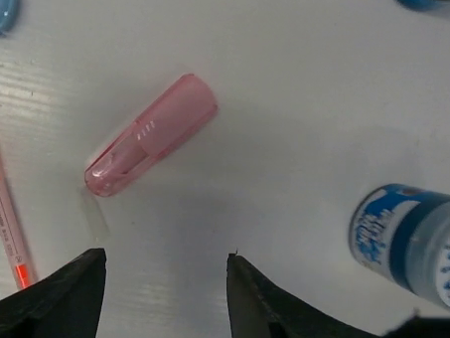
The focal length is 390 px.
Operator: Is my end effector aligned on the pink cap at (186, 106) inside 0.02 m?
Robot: Yep
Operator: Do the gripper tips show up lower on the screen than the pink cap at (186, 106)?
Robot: Yep
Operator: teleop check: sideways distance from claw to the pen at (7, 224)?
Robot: Left: 0.089 m
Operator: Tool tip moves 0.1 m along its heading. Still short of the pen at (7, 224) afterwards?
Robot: Nope
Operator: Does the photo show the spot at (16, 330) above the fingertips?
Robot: Nope
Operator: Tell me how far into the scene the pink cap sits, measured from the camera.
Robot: Around 0.211 m
